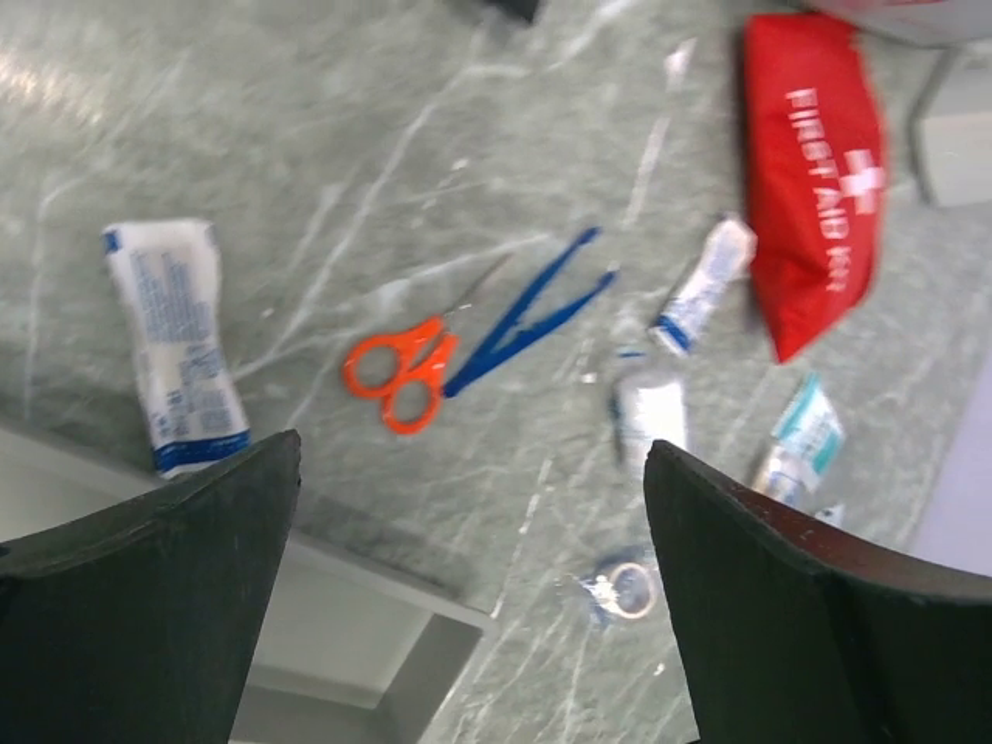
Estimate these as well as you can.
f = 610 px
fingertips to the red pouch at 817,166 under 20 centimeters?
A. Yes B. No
B
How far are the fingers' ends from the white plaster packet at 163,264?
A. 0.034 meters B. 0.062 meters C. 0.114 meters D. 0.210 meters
C
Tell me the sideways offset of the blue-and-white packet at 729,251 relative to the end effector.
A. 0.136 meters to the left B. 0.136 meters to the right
B
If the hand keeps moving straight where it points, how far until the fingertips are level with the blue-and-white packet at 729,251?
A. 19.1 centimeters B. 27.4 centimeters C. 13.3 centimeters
A
